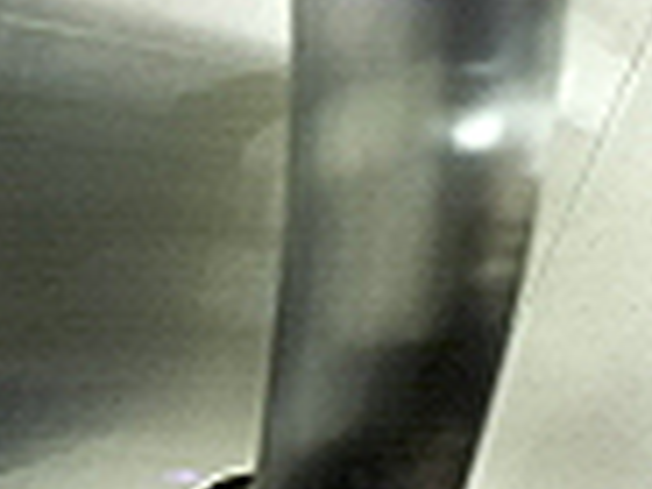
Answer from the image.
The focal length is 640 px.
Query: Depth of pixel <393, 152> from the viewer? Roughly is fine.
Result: 9 centimetres
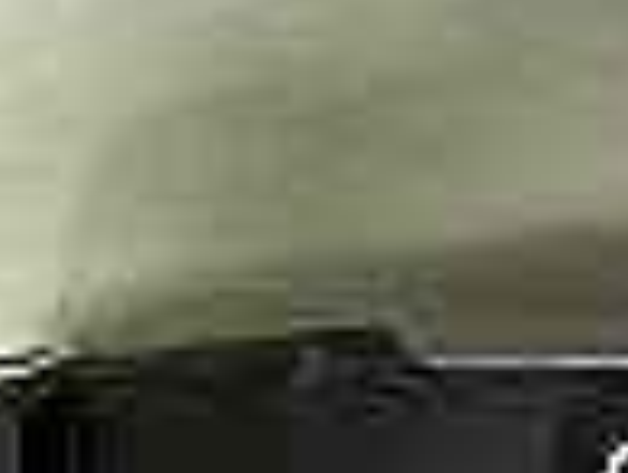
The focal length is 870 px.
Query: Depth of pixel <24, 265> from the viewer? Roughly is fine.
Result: 89 centimetres
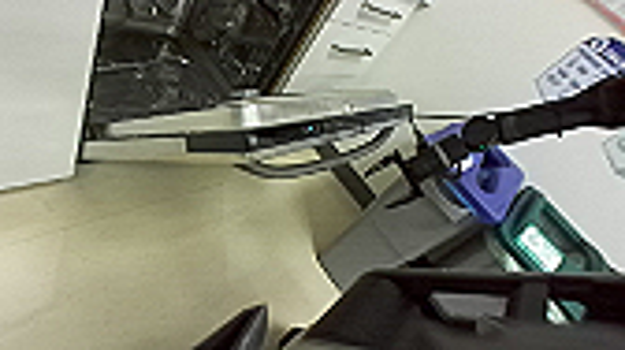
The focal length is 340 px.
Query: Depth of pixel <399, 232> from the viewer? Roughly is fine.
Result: 108 centimetres
